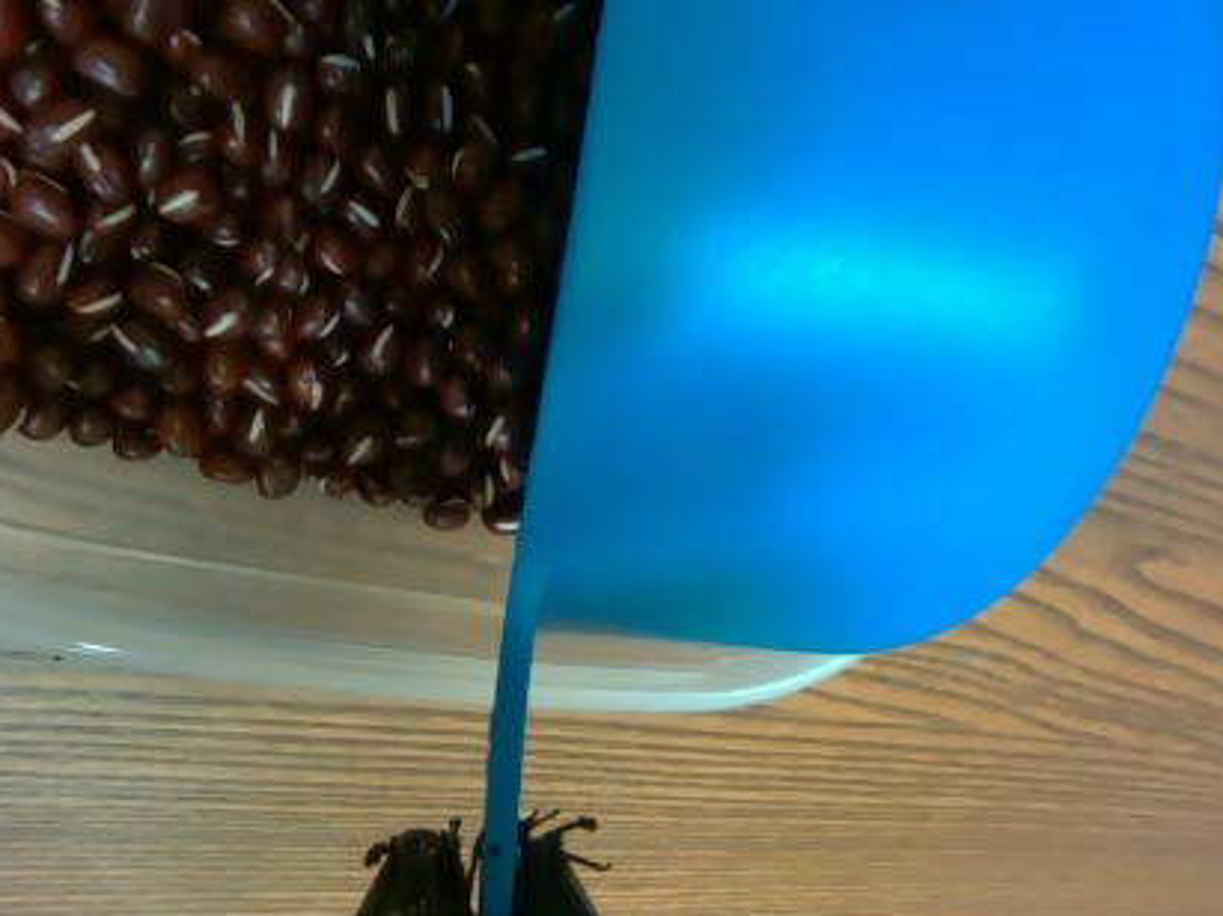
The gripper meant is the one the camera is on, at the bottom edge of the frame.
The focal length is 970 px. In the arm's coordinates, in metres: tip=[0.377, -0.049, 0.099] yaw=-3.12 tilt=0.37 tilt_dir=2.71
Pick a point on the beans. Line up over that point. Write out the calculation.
Beans: at (183, 242)
Going straight down, the gripper lands at: (319, 421)
Gap right in the image: about -0.018 m
Gap up in the image: about 0.046 m
Image right, in the arm's axes = (cos(yaw), sin(yaw)) = (cos(-3.12), sin(-3.12)) = (-1.000, -0.022)
Image up, in the arm's axes = (-sin(yaw), cos(yaw)) = (0.022, -1.000)
Move = gap right * image right + gap up * image up = -0.018 * (-1.000, -0.022) + 0.046 * (0.022, -1.000) = (0.019, -0.046) m
New position = tip + move = (0.377, -0.049) + (0.019, -0.046) = (0.396, -0.095) m
Length of the move = sqrt(0.019^2 + (-0.046)^2) = 0.050 m
Lined up before the move (within 0.02 m)? 0.050 >= 0.02, so no
